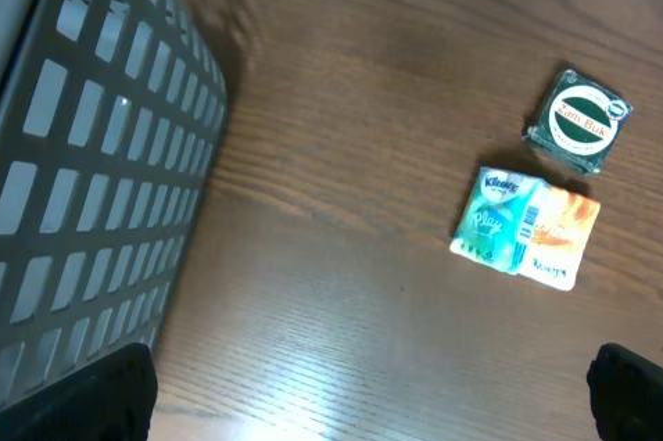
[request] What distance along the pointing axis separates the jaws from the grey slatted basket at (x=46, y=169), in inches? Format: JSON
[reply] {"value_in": 3.4}
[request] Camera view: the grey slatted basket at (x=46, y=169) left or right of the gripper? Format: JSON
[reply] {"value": "left"}
